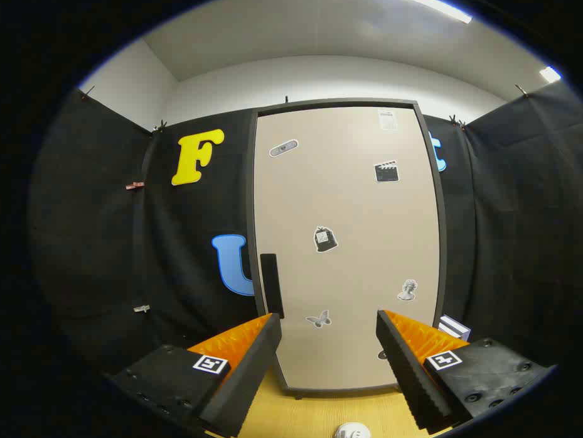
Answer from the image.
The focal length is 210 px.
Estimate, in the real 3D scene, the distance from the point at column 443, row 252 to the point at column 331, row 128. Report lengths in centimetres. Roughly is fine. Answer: The distance is about 36 cm.
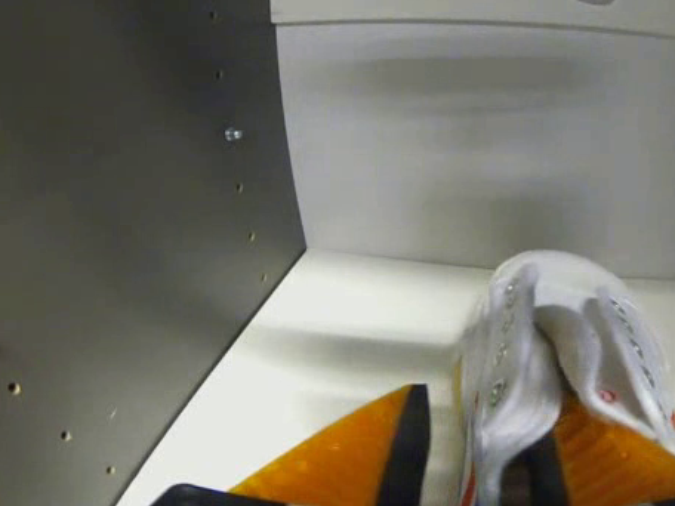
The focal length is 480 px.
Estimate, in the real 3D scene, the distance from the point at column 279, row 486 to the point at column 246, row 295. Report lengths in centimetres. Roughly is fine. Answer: The distance is about 16 cm.
